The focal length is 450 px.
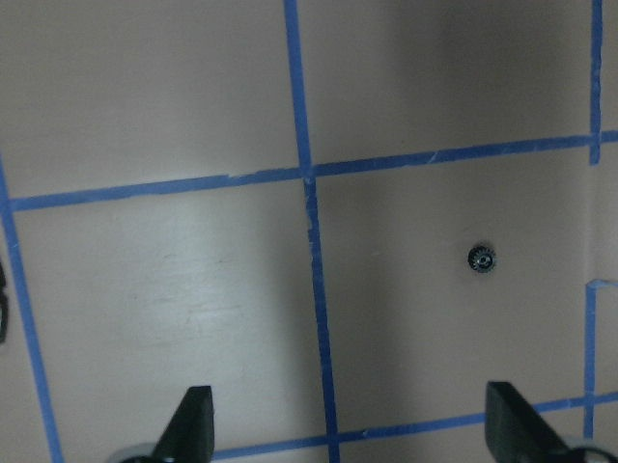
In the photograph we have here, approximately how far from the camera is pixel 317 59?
1.068 feet

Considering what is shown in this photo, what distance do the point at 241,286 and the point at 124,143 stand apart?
0.138 meters

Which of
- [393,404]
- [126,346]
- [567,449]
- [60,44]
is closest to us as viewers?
[567,449]

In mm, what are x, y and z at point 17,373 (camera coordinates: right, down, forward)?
(-231, 112, 347)

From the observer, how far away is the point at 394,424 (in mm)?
377

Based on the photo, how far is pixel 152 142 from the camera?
0.327m

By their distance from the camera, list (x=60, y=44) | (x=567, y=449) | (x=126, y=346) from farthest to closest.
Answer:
(x=126, y=346), (x=60, y=44), (x=567, y=449)

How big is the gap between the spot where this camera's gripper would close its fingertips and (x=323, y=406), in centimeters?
22.7

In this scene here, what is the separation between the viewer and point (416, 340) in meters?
0.366

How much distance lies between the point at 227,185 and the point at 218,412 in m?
0.185

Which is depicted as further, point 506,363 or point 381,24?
point 506,363

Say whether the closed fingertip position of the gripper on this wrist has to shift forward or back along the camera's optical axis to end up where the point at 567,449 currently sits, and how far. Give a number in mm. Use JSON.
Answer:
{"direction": "back", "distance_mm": 48}

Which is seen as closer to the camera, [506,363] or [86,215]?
[86,215]

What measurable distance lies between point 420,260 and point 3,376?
1.114 ft

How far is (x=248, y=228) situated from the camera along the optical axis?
34.2 centimetres

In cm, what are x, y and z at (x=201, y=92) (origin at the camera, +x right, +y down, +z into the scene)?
(-8.1, -10.0, 32.3)

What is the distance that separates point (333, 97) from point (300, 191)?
0.073 meters

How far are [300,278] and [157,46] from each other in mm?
199

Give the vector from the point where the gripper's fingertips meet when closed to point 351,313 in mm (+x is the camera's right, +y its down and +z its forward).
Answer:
(19, 8, 198)

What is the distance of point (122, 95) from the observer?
12.60 inches

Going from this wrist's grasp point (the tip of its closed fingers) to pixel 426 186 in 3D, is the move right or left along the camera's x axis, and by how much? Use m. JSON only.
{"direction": "right", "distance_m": 0.076}

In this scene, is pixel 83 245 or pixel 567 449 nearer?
pixel 567 449

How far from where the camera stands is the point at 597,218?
1.183ft

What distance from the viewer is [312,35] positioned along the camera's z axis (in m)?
0.322

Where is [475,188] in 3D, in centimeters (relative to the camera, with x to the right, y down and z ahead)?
(12.7, -3.3, 34.9)

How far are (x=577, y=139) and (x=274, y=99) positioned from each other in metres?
0.237

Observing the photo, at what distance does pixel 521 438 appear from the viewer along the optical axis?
12.0 centimetres
